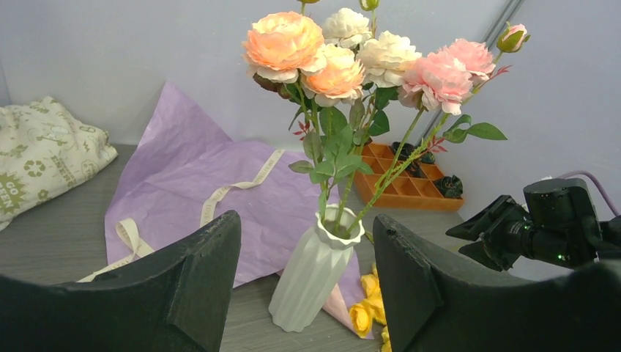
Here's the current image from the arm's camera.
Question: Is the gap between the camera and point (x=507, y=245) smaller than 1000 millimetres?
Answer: Yes

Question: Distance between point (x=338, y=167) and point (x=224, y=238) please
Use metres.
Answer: Approx. 0.267 metres

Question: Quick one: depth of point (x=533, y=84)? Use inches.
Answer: Approx. 32.7 inches

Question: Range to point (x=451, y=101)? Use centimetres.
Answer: Approx. 33.8 centimetres

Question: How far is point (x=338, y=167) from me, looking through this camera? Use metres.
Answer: Approx. 0.376 metres

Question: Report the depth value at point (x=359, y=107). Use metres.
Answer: Approx. 0.382 metres

